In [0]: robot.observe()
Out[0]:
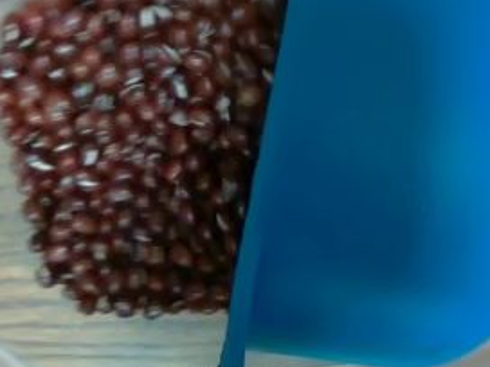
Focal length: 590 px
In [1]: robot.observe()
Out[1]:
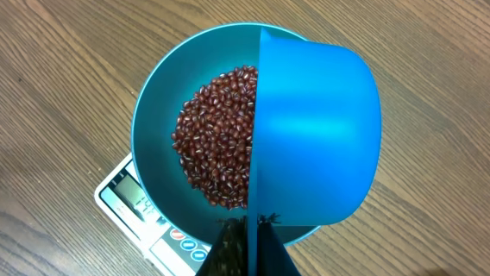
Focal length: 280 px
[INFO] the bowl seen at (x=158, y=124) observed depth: 227 millimeters
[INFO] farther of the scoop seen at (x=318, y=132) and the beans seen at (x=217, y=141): the beans
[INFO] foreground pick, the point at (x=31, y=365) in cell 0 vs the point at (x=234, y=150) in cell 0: the point at (x=234, y=150) in cell 0
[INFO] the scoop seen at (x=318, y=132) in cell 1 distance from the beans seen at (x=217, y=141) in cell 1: 152 millimeters
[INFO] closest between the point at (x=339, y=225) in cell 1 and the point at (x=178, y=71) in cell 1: the point at (x=178, y=71) in cell 1
